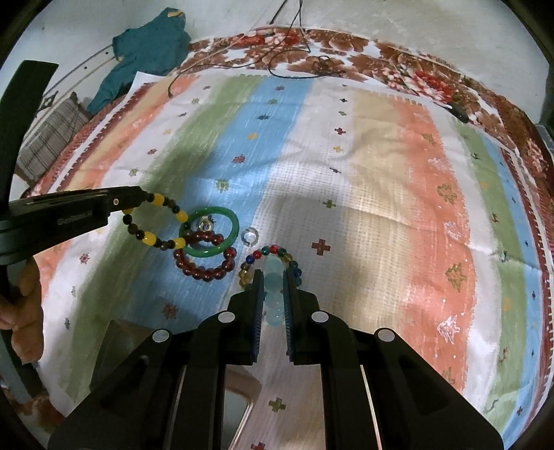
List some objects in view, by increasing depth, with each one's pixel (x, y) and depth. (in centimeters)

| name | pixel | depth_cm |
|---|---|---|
| multicolored bead bracelet | [288, 260] | 22.3 |
| multicolored bead bracelet | [188, 268] | 22.7 |
| green bangle | [206, 252] | 23.6 |
| silver ring | [250, 236] | 24.1 |
| silver ring | [206, 224] | 25.4 |

